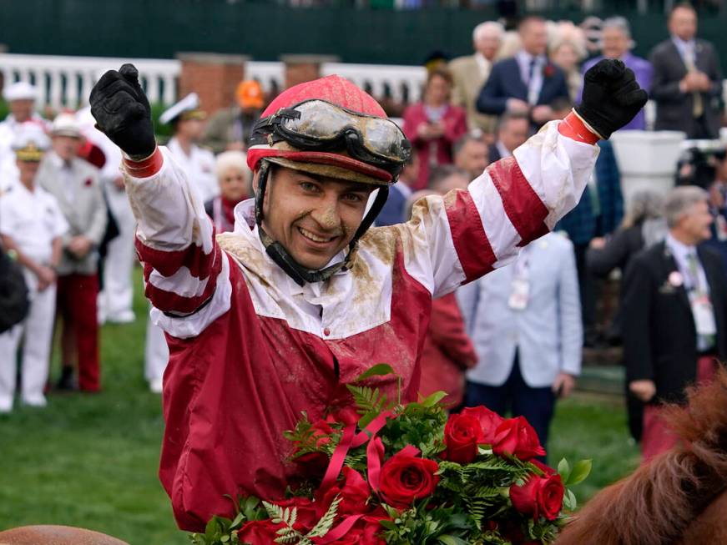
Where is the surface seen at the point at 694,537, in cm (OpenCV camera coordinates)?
(57, 46, 251)

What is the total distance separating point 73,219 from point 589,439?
4180 mm

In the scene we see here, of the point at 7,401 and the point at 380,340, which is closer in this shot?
the point at 380,340

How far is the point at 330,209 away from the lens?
3.30 meters

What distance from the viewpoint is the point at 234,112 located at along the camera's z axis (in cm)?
1305

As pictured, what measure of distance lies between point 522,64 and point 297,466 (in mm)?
9043

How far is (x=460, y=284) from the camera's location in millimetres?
3685

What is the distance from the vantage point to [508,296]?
25.3 ft

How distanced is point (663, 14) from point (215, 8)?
6475 mm

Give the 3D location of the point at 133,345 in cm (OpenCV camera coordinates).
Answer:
(-197, 63, 1242)

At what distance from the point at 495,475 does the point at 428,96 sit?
8851 millimetres

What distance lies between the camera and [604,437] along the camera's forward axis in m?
9.38

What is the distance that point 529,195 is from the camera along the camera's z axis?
348 cm

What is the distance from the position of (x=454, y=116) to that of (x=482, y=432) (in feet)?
28.4

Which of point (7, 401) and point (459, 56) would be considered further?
point (459, 56)

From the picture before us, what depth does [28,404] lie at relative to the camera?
1031 centimetres

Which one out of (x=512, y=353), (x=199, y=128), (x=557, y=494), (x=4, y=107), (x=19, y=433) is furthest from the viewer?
(x=4, y=107)

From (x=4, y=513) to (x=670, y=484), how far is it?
5.68m

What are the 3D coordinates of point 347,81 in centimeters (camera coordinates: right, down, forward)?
(-4, -47, 358)

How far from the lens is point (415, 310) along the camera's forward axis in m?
3.50

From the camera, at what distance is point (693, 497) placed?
8.35ft

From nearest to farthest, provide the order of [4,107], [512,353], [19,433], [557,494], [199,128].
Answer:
[557,494] < [512,353] < [19,433] < [199,128] < [4,107]

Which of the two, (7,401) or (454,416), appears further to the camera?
(7,401)
